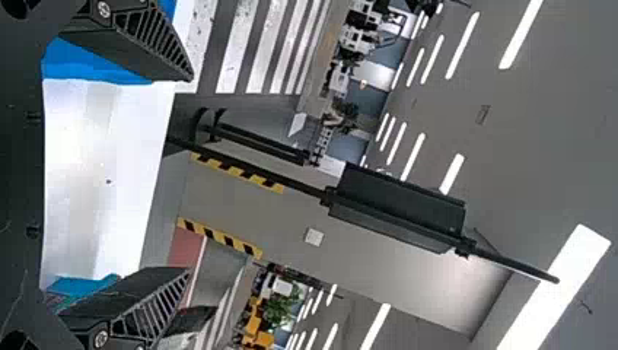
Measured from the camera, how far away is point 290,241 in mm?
2481

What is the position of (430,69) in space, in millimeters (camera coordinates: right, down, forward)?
(2743, -2359, 7118)

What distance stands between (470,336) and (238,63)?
9.595 ft

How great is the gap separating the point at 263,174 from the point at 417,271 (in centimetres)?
149.1

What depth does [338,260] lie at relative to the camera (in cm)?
246.4

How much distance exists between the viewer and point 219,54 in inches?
91.51

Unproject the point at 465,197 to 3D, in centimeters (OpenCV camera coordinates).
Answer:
(172.0, 26.9, 346.5)

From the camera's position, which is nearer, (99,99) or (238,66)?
(99,99)

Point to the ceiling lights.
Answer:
[557, 288]

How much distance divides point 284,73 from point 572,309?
12.442ft

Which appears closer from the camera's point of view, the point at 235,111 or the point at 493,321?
the point at 493,321

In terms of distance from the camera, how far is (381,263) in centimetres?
242.7

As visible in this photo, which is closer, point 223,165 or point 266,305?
point 223,165

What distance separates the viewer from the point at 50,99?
0.364 metres

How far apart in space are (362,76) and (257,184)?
1009.0cm

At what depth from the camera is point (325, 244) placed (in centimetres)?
244.9

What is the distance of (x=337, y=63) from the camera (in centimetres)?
822.5

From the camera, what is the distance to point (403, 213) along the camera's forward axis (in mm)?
1676
